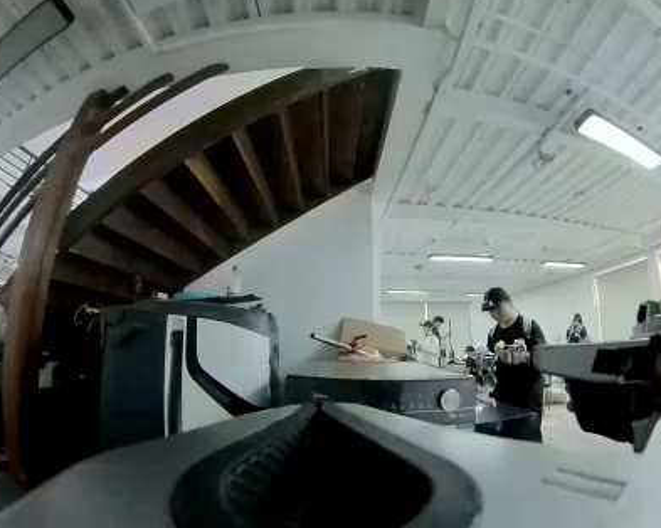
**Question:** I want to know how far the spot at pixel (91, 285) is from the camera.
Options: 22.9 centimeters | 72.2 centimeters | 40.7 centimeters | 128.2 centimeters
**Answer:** 128.2 centimeters

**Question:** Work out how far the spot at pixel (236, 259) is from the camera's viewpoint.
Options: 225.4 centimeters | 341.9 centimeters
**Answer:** 225.4 centimeters

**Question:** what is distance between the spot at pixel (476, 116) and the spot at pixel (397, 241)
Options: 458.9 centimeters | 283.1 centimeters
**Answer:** 283.1 centimeters

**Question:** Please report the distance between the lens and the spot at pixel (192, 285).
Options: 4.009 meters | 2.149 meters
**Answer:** 2.149 meters

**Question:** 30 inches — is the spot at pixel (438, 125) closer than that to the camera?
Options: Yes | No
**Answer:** No

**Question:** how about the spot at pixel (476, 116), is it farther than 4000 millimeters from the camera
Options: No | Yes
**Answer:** No

